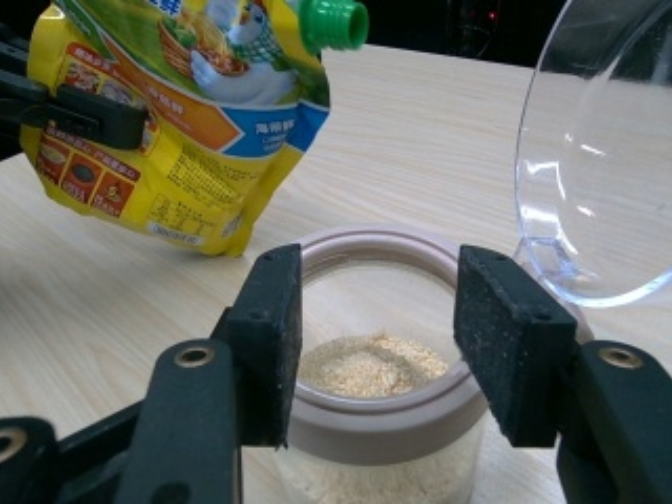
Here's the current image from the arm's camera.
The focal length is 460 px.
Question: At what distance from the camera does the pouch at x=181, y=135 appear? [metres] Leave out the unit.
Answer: 0.237

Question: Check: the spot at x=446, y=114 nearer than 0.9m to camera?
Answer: Yes

